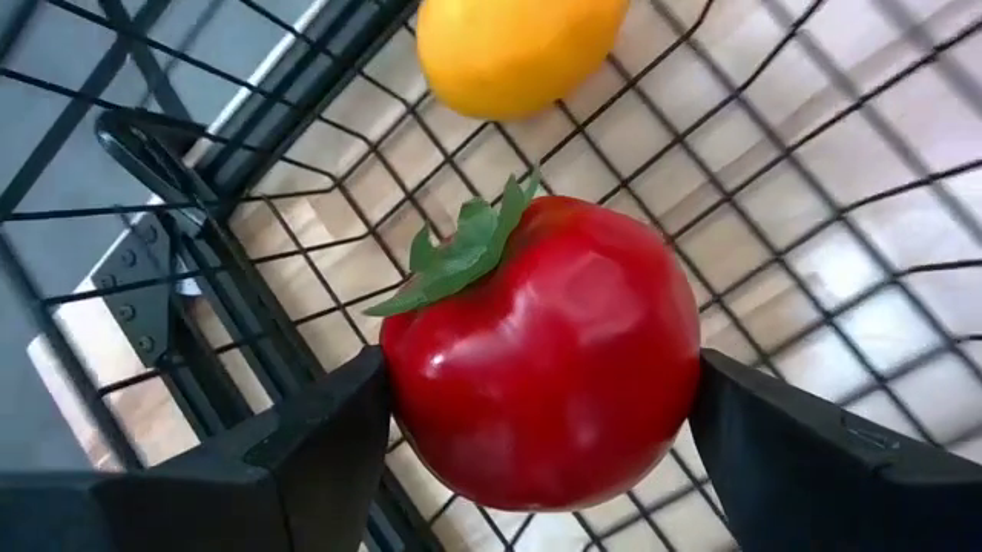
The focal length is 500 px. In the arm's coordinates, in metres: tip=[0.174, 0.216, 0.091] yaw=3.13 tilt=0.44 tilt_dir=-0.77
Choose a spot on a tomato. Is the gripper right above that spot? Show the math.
Tomato: at (540, 356)
Where the gripper would land: (541, 367)
Gap right in the picture ≈ 0.006 m
Gap up in the picture ≈ 0.008 m
Picture right, in the arm's axes = (cos(yaw), sin(yaw)) = (cos(3.13), sin(3.13)) = (-1.000, 0.012)
Picture up, in the arm's axes = (-sin(yaw), cos(yaw)) = (-0.012, -1.000)
Move = gap right · picture right + gap up · picture up = 0.006 · (-1.000, 0.012) + 0.008 · (-0.012, -1.000) = (-0.006, -0.008) m
New position = tip + move = (0.174, 0.216) + (-0.006, -0.008) = (0.168, 0.208) m
Length of the move = √((-0.006)² + (-0.008)²) = 0.010 m
Lined up (within 0.02 m)? 0.010 < 0.02, so yes
